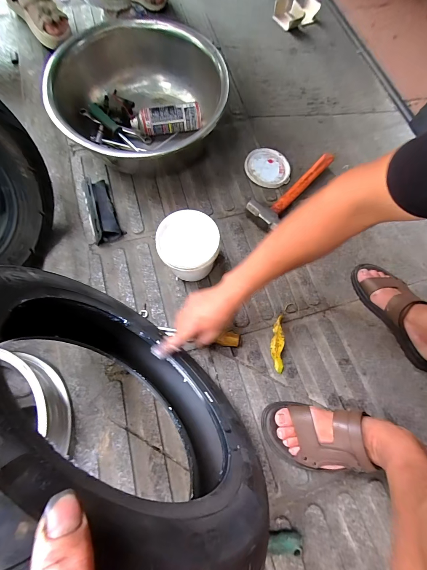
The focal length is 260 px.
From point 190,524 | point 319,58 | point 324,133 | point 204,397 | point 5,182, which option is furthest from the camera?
point 319,58

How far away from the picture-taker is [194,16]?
3.052 feet

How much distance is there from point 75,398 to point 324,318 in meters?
0.552

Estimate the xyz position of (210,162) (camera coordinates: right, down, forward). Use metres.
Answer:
(-0.009, -0.339, 0.720)

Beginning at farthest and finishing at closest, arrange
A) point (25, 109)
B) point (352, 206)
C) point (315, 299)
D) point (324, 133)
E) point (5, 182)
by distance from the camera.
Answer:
point (324, 133) → point (25, 109) → point (315, 299) → point (5, 182) → point (352, 206)

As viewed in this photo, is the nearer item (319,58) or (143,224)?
(143,224)

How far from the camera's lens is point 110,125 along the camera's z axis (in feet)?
2.248

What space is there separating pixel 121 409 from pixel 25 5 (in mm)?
1116

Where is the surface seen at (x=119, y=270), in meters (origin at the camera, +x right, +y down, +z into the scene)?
(-0.222, -0.035, 0.618)

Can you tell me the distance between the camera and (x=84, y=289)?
42.7 cm

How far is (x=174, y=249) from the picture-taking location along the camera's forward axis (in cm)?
52.1

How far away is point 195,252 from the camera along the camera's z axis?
52.1cm

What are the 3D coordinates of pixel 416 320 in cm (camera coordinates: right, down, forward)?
(39.5, 6.9, 50.8)

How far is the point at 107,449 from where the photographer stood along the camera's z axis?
49.0 cm

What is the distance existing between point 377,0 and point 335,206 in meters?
1.649

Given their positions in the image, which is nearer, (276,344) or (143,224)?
(276,344)

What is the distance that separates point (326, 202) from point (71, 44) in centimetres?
69.9

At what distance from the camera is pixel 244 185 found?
706mm

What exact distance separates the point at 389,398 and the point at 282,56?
42.99 inches

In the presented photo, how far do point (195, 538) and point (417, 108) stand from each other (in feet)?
4.934

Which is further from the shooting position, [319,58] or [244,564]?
[319,58]

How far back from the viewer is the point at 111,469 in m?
0.476

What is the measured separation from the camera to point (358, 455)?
1.389 feet
